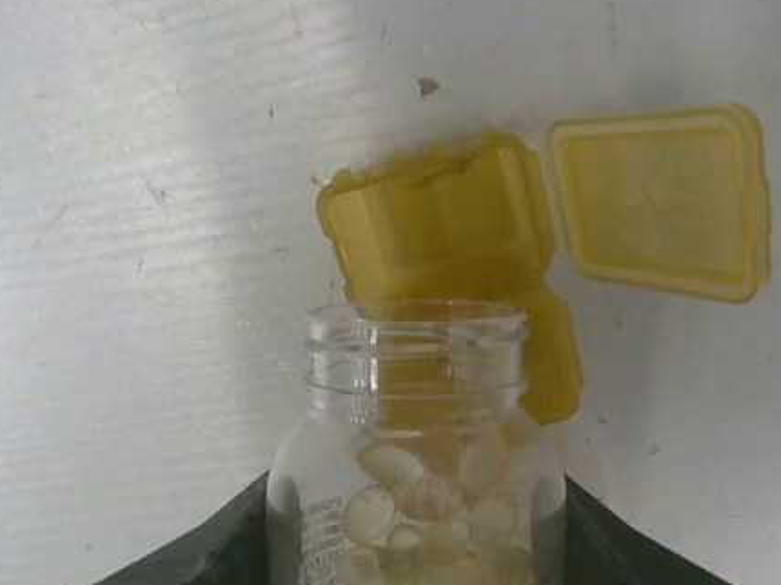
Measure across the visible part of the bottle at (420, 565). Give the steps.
Real size ≈ 4.8 cm
Endpoints: (269, 565), (562, 565)
Size in pixels = 562 - 269 = 293 px
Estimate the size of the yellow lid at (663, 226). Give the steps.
Real size ≈ 2.8 cm
Endpoints: (653, 112), (669, 289)
Size in pixels = √((669 - 653)² + (289 - 112)²) = 178 px
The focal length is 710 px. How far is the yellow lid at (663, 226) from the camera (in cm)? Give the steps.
Depth = focal length · real size / size in pixels = 710 · 2.8 / 178 = 11.2 cm
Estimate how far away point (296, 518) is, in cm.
11.2
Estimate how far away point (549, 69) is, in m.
0.14
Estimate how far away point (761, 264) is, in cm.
10.1
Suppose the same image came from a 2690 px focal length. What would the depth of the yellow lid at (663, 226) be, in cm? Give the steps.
Depth = focal length · real size / size in pixels = 2690 · 2.8 / 178 = 42.3 cm
